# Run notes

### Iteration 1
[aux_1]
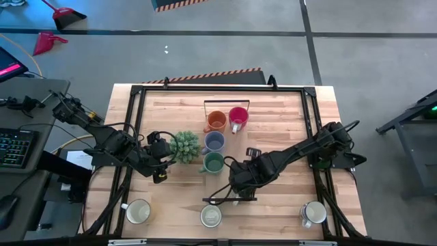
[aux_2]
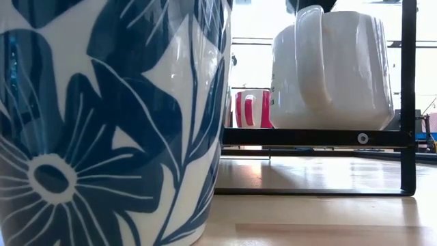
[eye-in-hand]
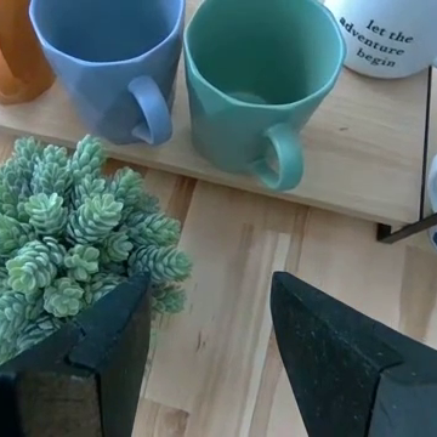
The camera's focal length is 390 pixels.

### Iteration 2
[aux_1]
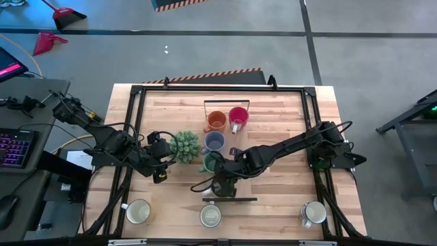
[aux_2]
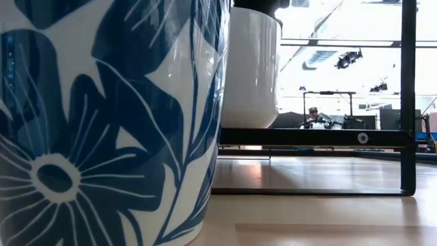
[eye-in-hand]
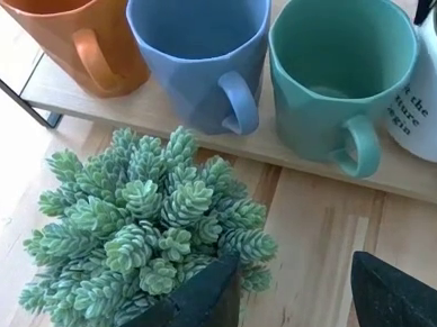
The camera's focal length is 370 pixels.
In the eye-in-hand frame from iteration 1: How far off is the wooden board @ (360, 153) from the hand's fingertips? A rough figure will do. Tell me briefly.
Estimated at 241 millimeters.
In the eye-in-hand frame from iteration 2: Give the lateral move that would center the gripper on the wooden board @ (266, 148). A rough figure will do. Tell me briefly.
I'd say 12 millimeters left.
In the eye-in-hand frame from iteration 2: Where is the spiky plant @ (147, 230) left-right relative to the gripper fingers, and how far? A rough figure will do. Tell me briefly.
It's 71 millimeters left.
